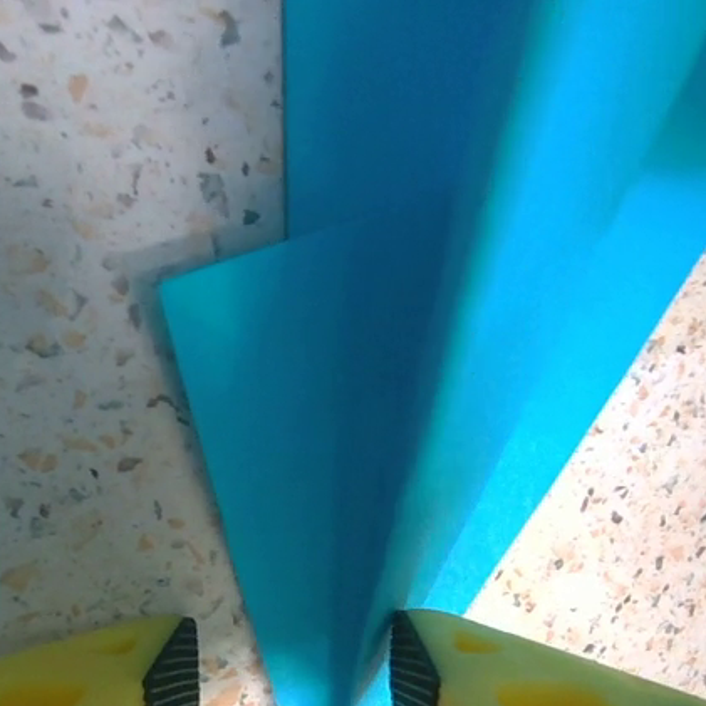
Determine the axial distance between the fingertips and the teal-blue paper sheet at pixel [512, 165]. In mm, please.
36 mm

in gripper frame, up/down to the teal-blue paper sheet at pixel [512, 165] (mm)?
up 60 mm

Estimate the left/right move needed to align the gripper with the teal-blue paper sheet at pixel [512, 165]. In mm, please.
right 33 mm

